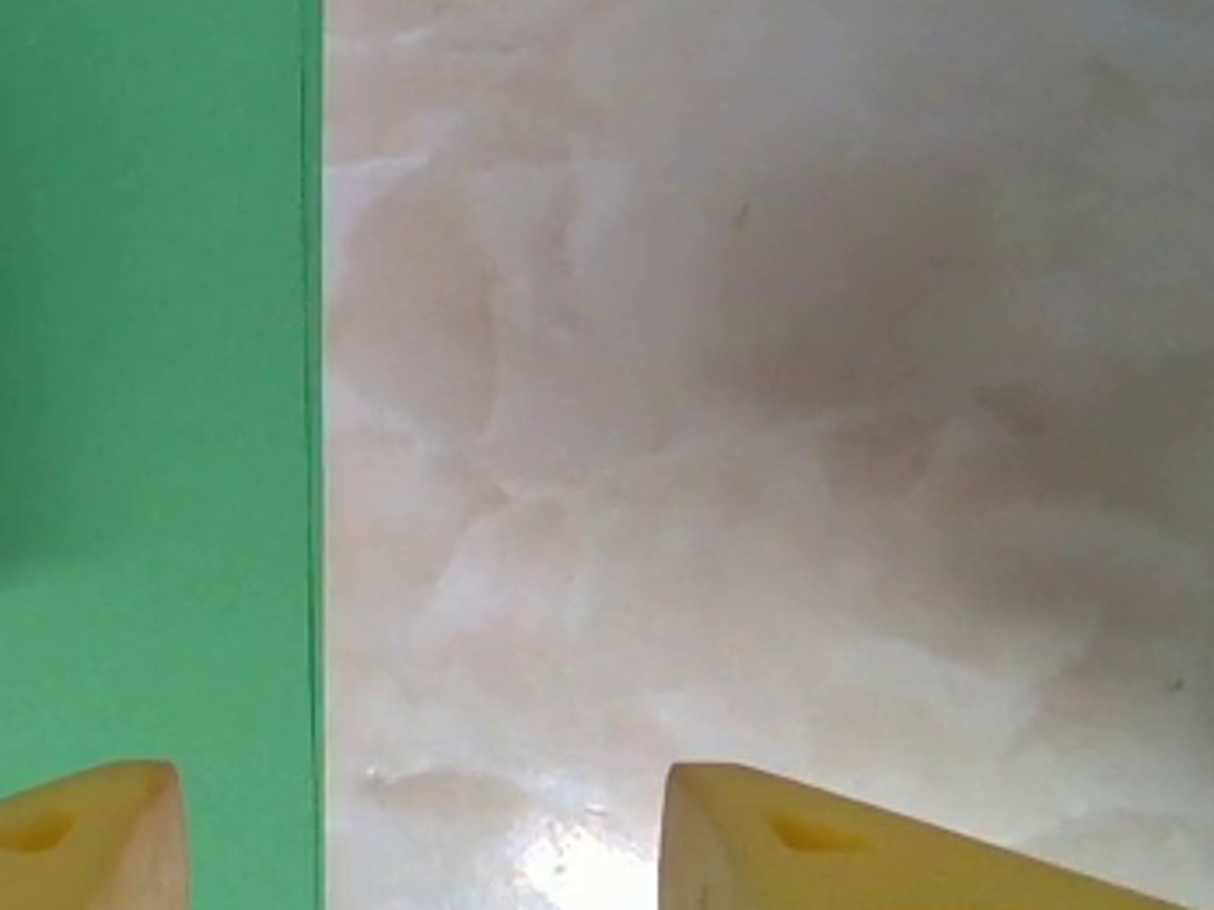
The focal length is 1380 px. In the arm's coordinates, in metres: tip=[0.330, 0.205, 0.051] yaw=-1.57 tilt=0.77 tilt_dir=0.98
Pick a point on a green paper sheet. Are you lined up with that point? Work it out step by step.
Green paper sheet: pixel (47, 68)
Where the gripper would land if lowered vertically: (704, 680)
Gap right in the image ≈ -0.090 m
Gap up in the image ≈ 0.062 m
Image right, in the arm's axes = (cos(yaw), sin(yaw)) = (cos(-1.57), sin(-1.57)) = (0.001, -1.000)
Image up, in the arm's axes = (-sin(yaw), cos(yaw)) = (1.000, 0.001)
Move = gap right × image right + gap up × image up = -0.090 × (0.001, -1.000) + 0.062 × (1.000, 0.001) = (0.062, 0.090) m
Goal = tip + move = (0.330, 0.205) + (0.062, 0.090) = (0.392, 0.295) m
Length of the move = √(0.062² + 0.090²) = 0.109 m
Lined up (within 0.02 m)? 0.109 ≥ 0.02, so no
